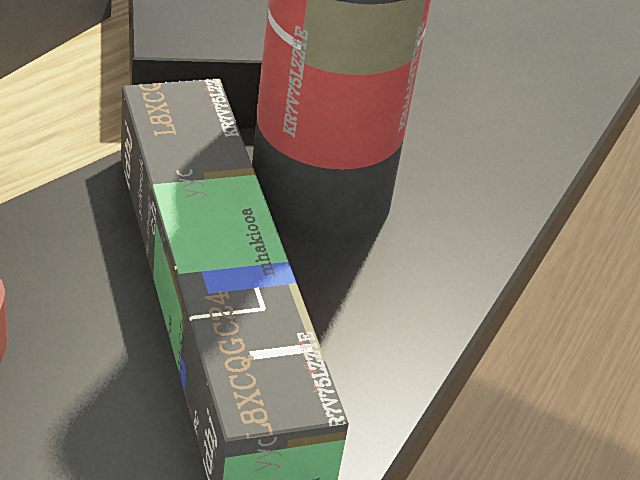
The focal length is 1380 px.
[INFO] depth at point x=271, y=320: 470 mm.
[INFO] distant one of point x=166, y=274, point x=549, y=10: Point x=549, y=10.
[INFO] the box at pixel x=227, y=290 range from camera: 479 mm.
[INFO] point x=191, y=321 z distance from camera: 466 mm.
[INFO] depth offset point x=557, y=30 relative to point x=317, y=324: 172 mm.
[INFO] range the box at pixel x=227, y=290 to point x=148, y=269: 69 mm.
